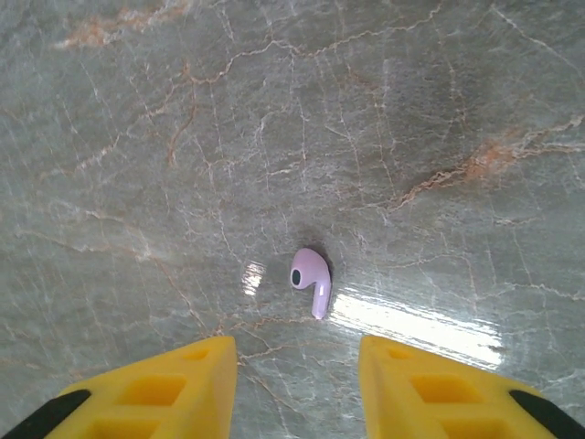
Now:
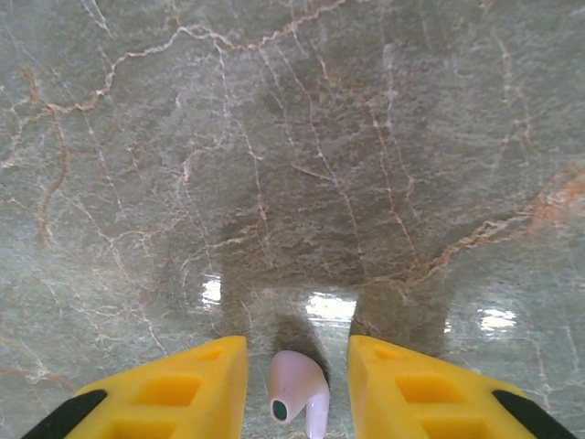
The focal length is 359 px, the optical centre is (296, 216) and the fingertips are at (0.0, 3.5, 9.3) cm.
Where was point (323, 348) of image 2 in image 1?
[330, 252]
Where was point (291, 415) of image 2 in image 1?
[303, 283]
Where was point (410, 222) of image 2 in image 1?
[392, 168]
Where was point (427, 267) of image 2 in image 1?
[400, 200]
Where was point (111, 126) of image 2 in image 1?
[223, 93]
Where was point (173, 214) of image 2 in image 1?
[250, 150]
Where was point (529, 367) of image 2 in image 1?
[464, 279]
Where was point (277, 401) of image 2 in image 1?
[295, 270]
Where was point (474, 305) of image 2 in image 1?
[429, 230]
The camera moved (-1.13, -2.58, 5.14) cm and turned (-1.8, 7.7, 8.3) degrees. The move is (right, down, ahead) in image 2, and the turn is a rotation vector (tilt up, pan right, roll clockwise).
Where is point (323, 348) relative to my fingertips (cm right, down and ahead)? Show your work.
Same point in image 1: (330, 252)
Lens distortion: small
Corrected for the turn = (330, 252) rotated by (1.8, -7.7, -8.3) degrees = (286, 239)
Shift in y = 239 − 348 = -109 px
Pixels from centre = 239 − 216 = 23 px
Depth = (focal length × move down − pixels from centre × move ahead) ÷ shift = (359 × (-2.58) − 23 × 5.14) ÷ (-109) = (-926.22 − 118.22) ÷ (-109) = -1044.44 ÷ (-109) = 9.6 cm
Right of the camera = (x − centre x) × depth ÷ focal length = (323 − 296) × 9.6 ÷ 359 = 0.7 cm
Down from the camera = (y − centre y) × depth ÷ focal length = (348 − 216) × 9.6 ÷ 359 = 3.5 cm
Offset = (right, down, depth) − fingertips = (0.7, 3.5, 9.6) − (0.0, 3.5, 9.3) = (0.7, 0.0, 0.3) cm
Between the fingers? yes
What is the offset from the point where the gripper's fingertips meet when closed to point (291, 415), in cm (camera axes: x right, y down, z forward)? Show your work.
Same point in image 1: (303, 283)
Lens distortion: small
Corrected for the turn = (303, 283) rotated by (1.8, -7.7, -8.3) degrees = (264, 273)
Shift in y = 273 − 415 = -142 px
Pixels from centre = 273 − 216 = 57 px
Depth = (focal length × move down − pixels from centre × move ahead) ÷ shift = (359 × (-2.58) − 57 × 5.14) ÷ (-142) = (-926.22 − 292.98) ÷ (-142) = -1219.2 ÷ (-142) = 8.6 cm
Right of the camera = (x − centre x) × depth ÷ focal length = (291 − 296) × 8.6 ÷ 359 = -0.1 cm
Down from the camera = (y − centre y) × depth ÷ focal length = (415 − 216) × 8.6 ÷ 359 = 4.8 cm
Offset = (right, down, depth) − fingertips = (-0.1, 4.8, 8.6) − (0.0, 3.5, 9.3) = (-0.1, 1.3, -0.7) cm
Between the fingers? yes
